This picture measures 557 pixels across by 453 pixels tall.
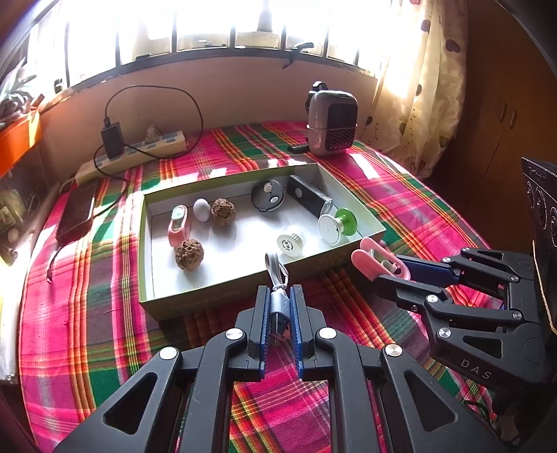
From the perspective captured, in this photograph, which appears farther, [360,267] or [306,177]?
[306,177]

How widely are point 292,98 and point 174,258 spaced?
546mm

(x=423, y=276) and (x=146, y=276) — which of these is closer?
(x=423, y=276)

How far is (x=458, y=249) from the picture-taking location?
0.827 ft

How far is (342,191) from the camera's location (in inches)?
10.34

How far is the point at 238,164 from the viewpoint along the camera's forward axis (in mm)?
348

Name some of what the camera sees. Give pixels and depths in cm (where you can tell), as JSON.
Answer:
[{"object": "phone", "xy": [76, 212]}, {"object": "green box", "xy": [216, 299], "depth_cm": 16.4}, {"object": "short grey USB cable", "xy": [278, 299]}]

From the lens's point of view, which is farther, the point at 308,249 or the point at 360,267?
the point at 308,249

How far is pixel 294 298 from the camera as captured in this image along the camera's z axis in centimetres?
10.8

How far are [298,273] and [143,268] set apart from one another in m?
0.14

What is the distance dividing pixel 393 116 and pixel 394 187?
0.48 metres

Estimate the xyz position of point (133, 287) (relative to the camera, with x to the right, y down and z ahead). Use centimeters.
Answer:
(-14.4, 5.0, 17.4)

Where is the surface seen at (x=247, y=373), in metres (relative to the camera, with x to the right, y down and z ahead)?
(-0.011, 0.049, 0.065)

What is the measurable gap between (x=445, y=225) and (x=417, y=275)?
0.805 ft

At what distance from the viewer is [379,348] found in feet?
0.51

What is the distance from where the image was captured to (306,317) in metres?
0.09

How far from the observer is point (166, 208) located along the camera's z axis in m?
0.24

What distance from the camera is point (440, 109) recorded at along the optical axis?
0.55 meters
